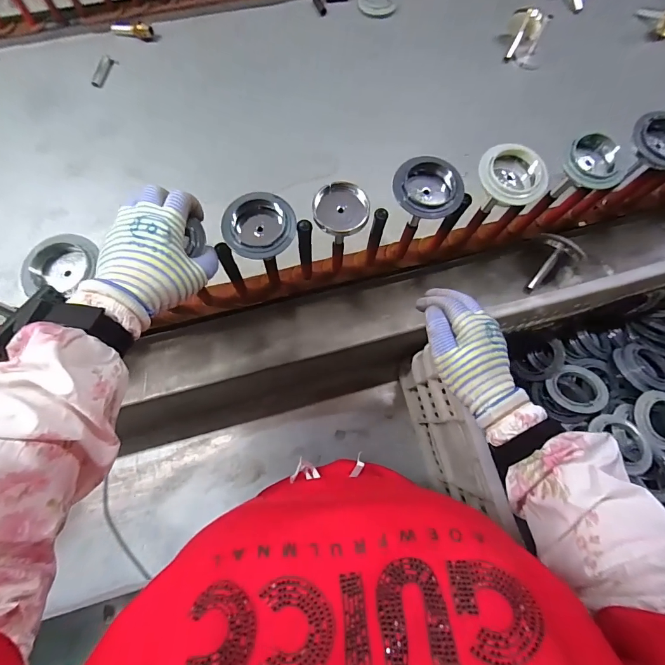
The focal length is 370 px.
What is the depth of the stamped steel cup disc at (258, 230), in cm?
40.9
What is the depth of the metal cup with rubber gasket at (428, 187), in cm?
42.4
